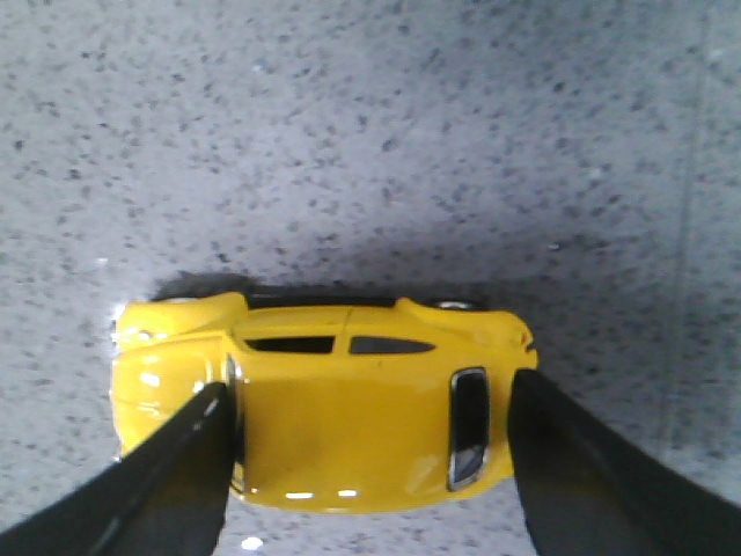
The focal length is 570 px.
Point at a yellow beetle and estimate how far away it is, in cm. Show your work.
Position in the image: (372, 408)
Opposite edges: (319, 511), (326, 305)
Apparent span = sqrt((326 - 319)**2 + (511 - 305)**2) = 206 px
Real span ~ 4.5 cm
Distance from the camera = focal length * real span / apparent span = 570 * 4.5 / 206 = 12.5 cm
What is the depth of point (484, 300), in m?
0.15
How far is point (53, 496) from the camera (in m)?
0.16
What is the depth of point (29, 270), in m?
0.15
